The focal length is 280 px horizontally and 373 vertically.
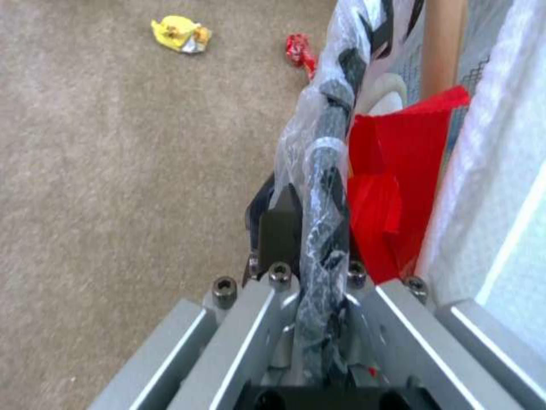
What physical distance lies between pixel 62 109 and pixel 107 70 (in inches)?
3.63

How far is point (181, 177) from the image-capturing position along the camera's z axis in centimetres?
47.6

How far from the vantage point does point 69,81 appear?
47.7 cm

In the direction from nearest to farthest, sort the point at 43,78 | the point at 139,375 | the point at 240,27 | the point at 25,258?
the point at 139,375
the point at 25,258
the point at 43,78
the point at 240,27

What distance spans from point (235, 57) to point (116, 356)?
0.456 metres

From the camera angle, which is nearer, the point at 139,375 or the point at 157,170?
the point at 139,375

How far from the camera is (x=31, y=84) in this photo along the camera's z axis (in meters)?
0.460

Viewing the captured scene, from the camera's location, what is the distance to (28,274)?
38.2 cm

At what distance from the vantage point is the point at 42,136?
1.444ft

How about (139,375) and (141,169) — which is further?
(141,169)

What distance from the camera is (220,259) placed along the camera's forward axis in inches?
17.82

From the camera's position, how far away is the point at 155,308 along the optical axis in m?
0.408

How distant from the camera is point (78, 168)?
439 mm

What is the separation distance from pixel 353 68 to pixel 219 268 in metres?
0.368

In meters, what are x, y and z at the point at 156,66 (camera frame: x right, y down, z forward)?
(-0.221, -0.200, 0.527)

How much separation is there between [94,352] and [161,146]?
0.842ft

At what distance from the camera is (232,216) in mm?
478

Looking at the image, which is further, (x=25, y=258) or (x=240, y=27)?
(x=240, y=27)

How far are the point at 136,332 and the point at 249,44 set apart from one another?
470 mm

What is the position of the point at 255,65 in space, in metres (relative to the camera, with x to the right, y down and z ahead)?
(-0.034, -0.222, 0.583)

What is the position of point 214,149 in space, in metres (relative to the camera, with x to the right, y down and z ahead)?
(-0.105, -0.078, 0.506)

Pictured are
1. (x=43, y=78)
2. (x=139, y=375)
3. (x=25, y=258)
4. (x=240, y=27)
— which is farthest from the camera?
(x=240, y=27)

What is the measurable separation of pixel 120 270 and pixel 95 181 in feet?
0.389
